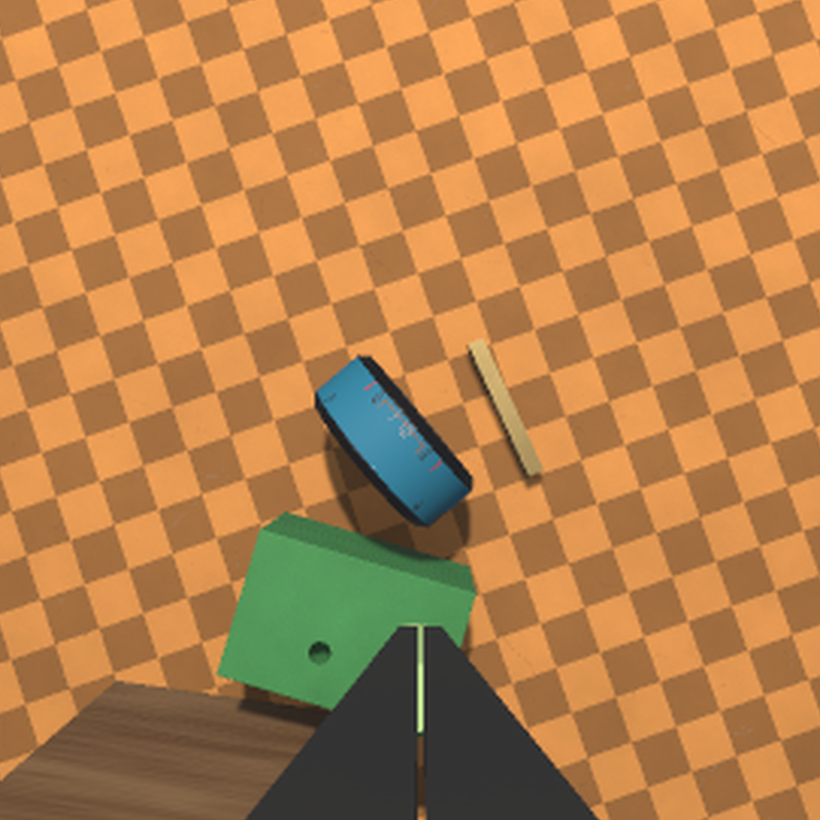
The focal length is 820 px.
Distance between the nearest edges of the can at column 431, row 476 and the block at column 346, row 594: 1.9cm
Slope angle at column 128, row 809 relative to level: 90°
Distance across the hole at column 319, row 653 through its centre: 1.0cm
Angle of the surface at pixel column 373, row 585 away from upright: 89°
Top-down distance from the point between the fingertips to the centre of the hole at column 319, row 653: 8.6cm
